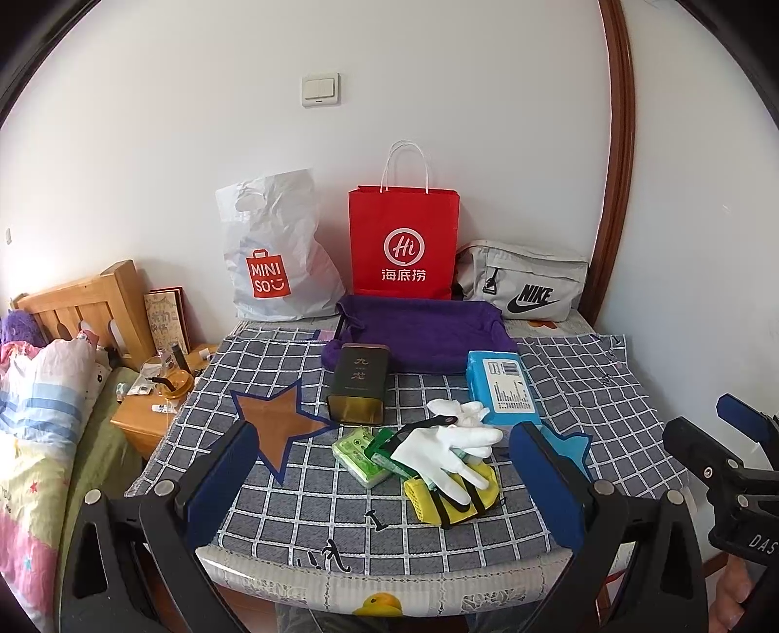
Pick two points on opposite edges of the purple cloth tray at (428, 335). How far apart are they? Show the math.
Physical span ≈ 35.0 cm
Edges: (336, 332), (510, 338)
Span in pixels = √((510 − 336)² + (338 − 332)²) = 174 px
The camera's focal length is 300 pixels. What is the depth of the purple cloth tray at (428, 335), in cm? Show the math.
Depth = focal length × physical span ÷ span in pixels = 300 × 35.0 ÷ 174 = 60.3 cm
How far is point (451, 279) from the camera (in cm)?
65.6
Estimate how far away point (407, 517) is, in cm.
31.2
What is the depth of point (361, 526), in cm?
29.9
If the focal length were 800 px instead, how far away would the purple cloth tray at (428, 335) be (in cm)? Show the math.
Depth = focal length × physical span ÷ span in pixels = 800 × 35.0 ÷ 174 = 160.9 cm
